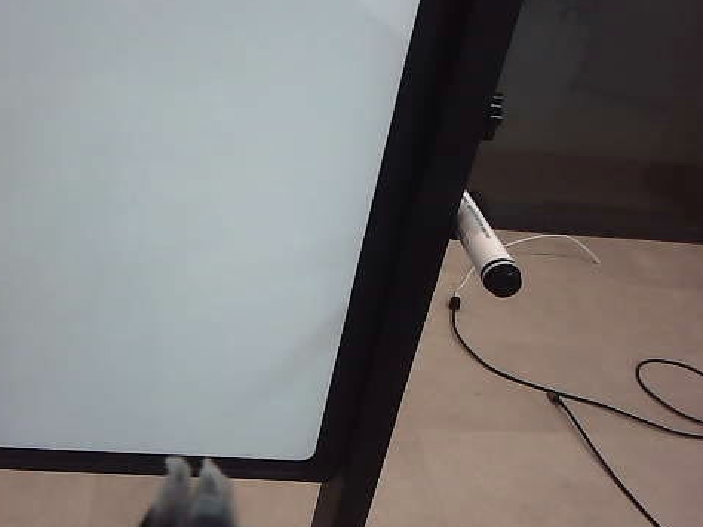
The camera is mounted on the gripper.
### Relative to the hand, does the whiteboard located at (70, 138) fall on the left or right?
Left.

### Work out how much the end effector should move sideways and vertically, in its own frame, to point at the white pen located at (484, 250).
Right 0.106 m / down 0.083 m.

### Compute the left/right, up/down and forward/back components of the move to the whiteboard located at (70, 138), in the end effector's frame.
Left 0.078 m / down 0.043 m / forward 0.214 m.

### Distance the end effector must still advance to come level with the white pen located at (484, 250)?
0.188 m.

